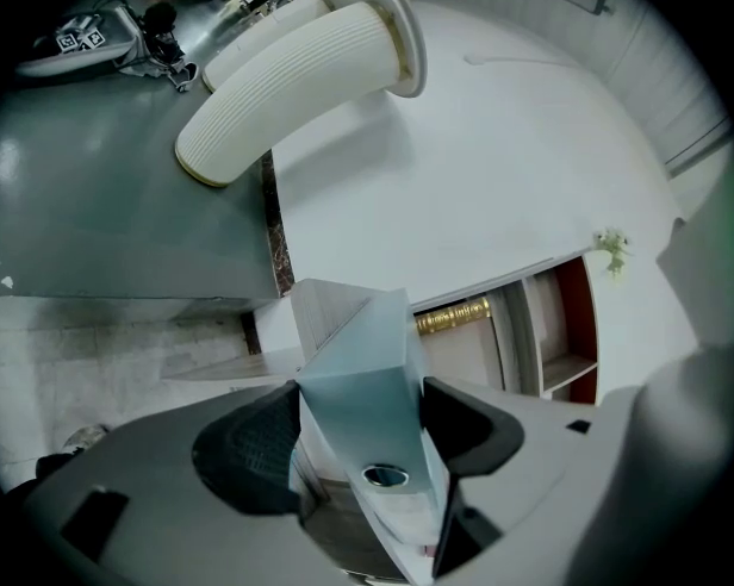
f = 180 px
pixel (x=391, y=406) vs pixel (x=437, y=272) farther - pixel (x=437, y=272)
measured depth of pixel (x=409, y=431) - 7.1 centimetres
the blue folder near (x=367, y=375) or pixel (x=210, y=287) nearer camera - the blue folder near (x=367, y=375)
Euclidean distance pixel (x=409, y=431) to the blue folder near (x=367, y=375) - 3.6 centimetres
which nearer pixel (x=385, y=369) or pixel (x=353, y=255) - pixel (x=385, y=369)
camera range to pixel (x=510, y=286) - 40.5 centimetres
